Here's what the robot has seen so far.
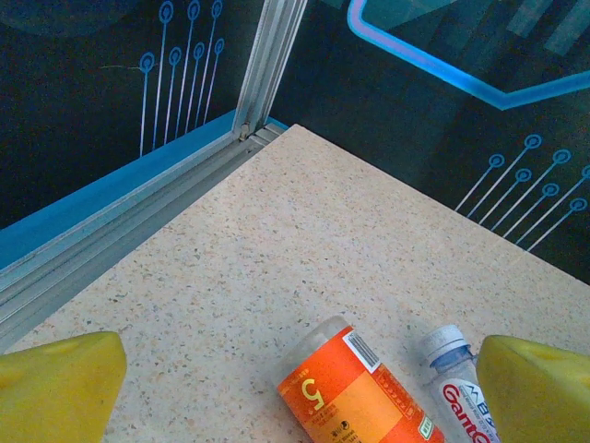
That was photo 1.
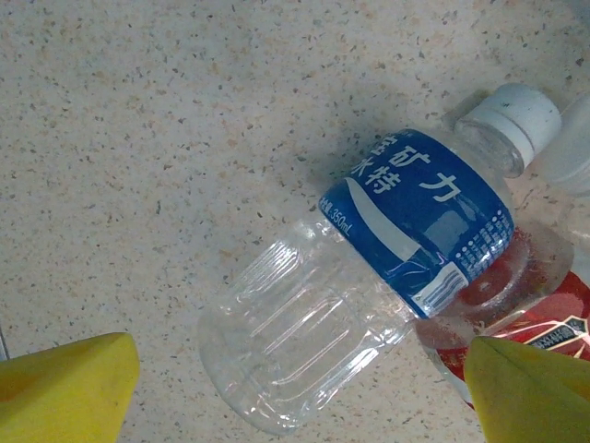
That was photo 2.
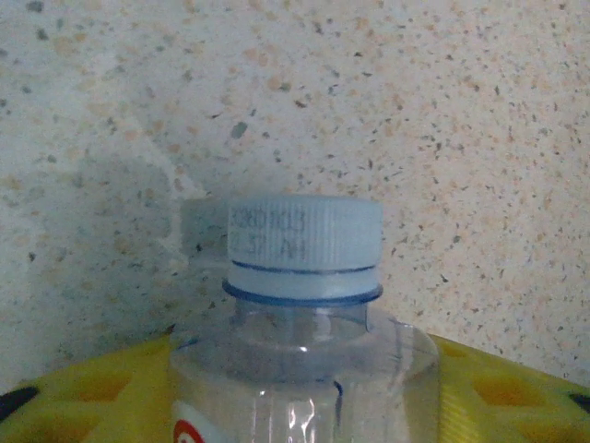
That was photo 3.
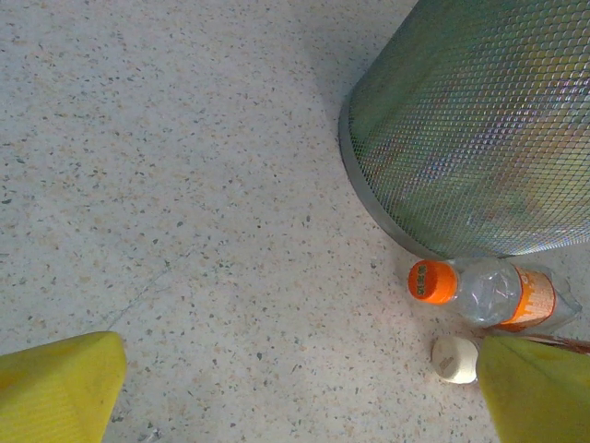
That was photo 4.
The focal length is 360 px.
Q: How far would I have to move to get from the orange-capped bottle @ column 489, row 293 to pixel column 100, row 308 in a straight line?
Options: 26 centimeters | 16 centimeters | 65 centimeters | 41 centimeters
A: 26 centimeters
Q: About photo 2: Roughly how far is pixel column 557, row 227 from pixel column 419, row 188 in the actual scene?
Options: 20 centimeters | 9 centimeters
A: 9 centimeters
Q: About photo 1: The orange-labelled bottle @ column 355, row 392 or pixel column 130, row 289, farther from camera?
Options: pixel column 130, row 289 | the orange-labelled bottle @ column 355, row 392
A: pixel column 130, row 289
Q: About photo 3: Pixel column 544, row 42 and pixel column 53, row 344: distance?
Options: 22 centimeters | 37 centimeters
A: 22 centimeters
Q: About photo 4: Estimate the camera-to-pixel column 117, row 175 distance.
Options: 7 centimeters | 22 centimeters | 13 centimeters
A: 22 centimeters
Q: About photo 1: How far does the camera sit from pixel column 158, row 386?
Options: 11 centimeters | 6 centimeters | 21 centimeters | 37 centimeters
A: 21 centimeters
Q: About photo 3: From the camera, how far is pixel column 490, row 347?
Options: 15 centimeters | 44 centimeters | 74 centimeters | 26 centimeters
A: 15 centimeters
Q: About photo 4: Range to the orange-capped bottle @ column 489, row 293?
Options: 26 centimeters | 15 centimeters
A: 26 centimeters
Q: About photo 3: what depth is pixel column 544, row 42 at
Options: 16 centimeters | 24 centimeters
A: 16 centimeters
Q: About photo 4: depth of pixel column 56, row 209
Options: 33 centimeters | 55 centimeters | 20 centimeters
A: 20 centimeters
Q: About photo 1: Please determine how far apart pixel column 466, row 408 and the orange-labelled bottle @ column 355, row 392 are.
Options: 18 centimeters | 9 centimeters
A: 9 centimeters
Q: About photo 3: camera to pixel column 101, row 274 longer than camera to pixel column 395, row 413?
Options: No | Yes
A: Yes
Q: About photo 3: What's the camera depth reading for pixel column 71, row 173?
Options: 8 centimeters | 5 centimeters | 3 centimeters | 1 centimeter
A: 8 centimeters
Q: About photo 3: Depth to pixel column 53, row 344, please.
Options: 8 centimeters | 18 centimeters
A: 8 centimeters
